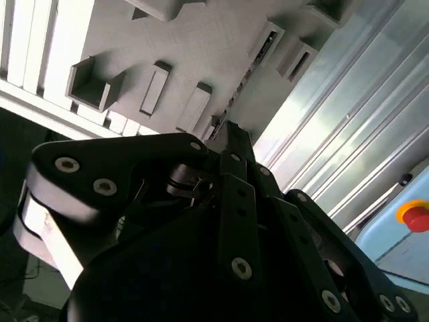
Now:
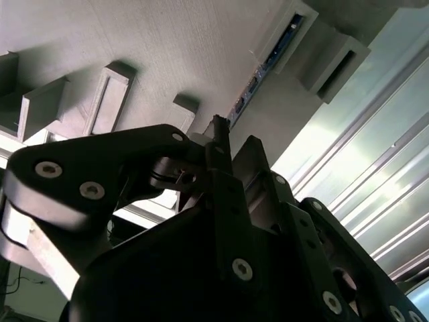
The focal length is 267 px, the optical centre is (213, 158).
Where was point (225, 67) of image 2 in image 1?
[230, 64]
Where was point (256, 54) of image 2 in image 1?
[249, 55]
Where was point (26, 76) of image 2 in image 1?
[98, 71]
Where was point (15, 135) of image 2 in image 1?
[97, 108]
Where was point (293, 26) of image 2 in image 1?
[270, 38]
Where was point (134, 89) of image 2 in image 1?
[170, 79]
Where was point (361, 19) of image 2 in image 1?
[315, 32]
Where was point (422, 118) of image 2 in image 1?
[363, 96]
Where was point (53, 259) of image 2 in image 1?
on the gripper
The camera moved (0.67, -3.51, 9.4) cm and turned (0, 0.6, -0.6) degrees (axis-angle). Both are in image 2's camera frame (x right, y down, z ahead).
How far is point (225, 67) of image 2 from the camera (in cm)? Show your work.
In image 1: (230, 64)
Lens distortion: small
Corrected for the turn = (230, 64) rotated by (0, -0.6, 0.6) degrees = (228, 64)
Disparity in x = 228 − 225 = 3 px, too small to triangulate
Depth by eye ≈ 17.1 cm
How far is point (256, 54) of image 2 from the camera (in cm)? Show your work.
In image 1: (249, 55)
Lens distortion: small
Corrected for the turn = (249, 55) rotated by (0, -0.6, 0.6) degrees = (247, 56)
Disparity in x = 247 − 256 = -9 px, too small to triangulate
Depth by eye ≈ 15.3 cm
